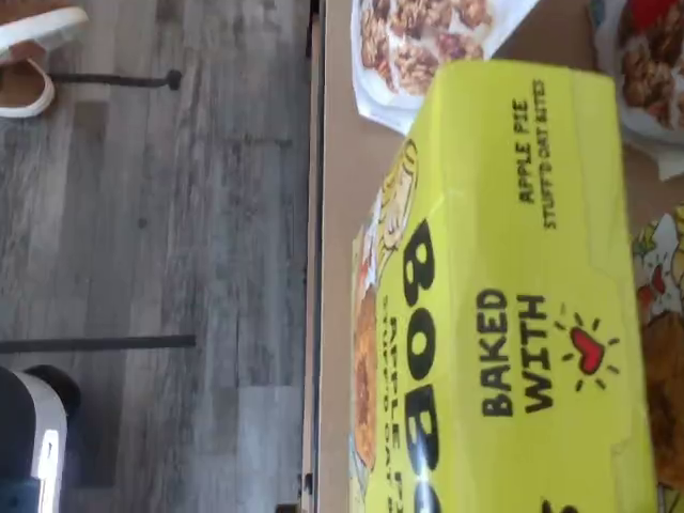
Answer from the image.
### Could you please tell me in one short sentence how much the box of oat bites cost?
I'm sorry, but the photo doesn't show what it cost.

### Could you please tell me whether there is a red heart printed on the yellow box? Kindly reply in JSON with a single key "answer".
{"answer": "yes"}

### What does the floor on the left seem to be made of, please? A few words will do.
Grey wood or wood-look planks

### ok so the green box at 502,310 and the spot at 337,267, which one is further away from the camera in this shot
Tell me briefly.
It would be the spot at 337,267.

